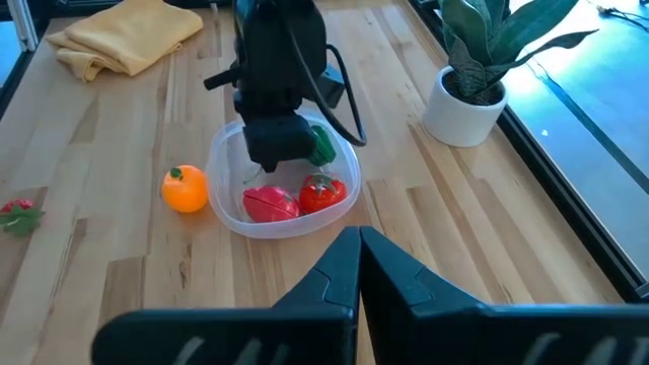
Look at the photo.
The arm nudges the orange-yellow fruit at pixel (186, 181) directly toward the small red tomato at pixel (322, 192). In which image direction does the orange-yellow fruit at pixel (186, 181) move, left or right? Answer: right
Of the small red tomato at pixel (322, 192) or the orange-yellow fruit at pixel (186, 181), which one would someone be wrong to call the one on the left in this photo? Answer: the small red tomato
